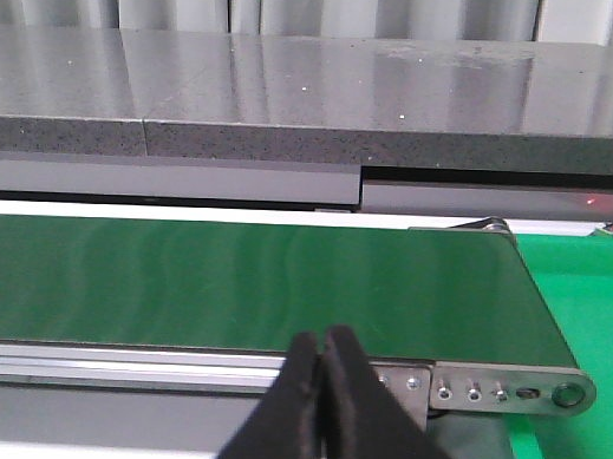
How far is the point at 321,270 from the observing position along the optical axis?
1.248 ft

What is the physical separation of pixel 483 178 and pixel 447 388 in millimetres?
361

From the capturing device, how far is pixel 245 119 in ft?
1.96

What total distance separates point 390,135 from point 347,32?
69.3cm

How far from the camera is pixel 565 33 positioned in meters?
1.12

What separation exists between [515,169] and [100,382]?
43.7 cm

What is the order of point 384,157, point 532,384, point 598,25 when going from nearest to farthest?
point 532,384 < point 384,157 < point 598,25

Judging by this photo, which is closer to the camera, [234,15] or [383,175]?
[383,175]

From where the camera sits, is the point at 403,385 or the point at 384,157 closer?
the point at 403,385

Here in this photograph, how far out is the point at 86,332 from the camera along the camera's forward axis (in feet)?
1.05

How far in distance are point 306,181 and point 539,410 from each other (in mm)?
367

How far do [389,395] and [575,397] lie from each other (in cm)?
25.0

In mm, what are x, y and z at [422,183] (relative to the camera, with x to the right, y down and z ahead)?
(123, -49, 615)

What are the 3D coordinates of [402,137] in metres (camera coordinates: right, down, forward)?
(0.095, -0.092, 0.574)

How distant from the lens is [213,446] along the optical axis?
342mm

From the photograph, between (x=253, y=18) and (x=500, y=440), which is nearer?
(x=500, y=440)

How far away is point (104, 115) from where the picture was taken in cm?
60.1

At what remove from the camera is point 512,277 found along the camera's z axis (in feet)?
1.23

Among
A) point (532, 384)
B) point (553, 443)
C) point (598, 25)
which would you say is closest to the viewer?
point (532, 384)

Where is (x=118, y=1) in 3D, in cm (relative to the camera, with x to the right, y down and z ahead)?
(-38.5, -46.8, 120.0)

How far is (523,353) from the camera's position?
12.05 inches

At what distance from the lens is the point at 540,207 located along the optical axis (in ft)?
2.01

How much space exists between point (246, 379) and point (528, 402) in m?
0.15
